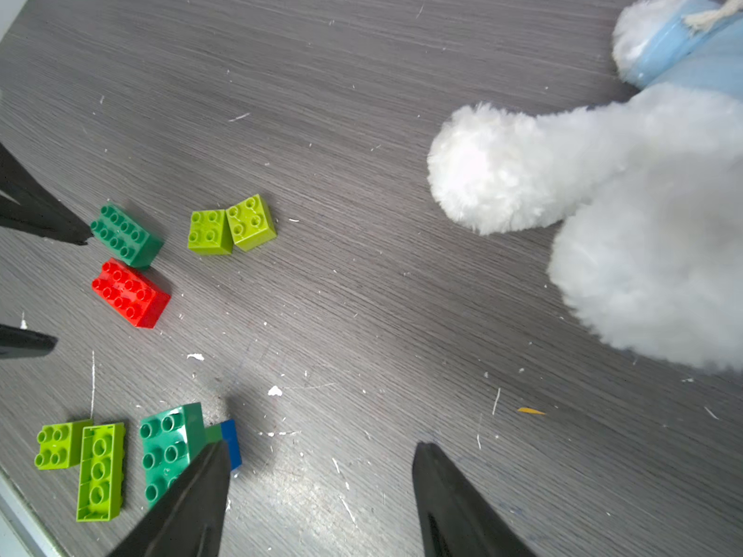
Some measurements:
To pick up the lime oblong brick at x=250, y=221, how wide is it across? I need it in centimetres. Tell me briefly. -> 3.5cm or so.
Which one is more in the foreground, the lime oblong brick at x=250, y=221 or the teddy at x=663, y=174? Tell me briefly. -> The closer one is the teddy.
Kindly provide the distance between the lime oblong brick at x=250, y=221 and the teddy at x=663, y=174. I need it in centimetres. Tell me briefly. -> Somewhere around 22.8cm.
